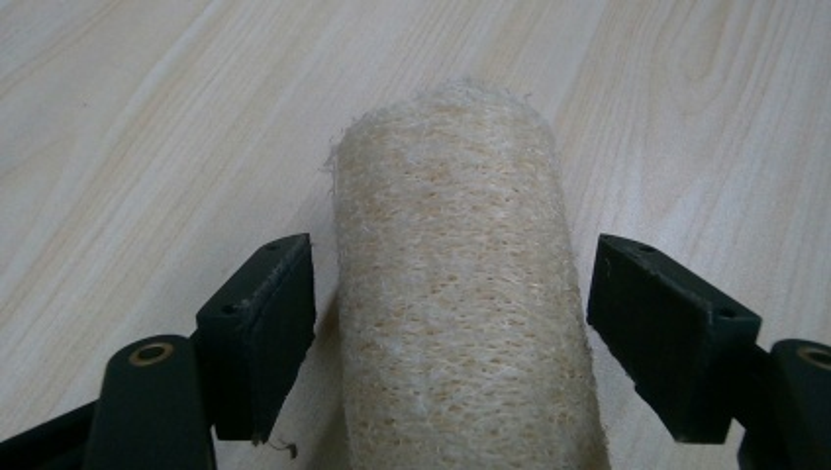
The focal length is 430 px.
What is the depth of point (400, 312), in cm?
6.8
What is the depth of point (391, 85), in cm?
13.6
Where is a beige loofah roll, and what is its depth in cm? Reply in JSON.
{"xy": [469, 380], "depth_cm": 6.2}
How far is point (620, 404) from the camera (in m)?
0.107
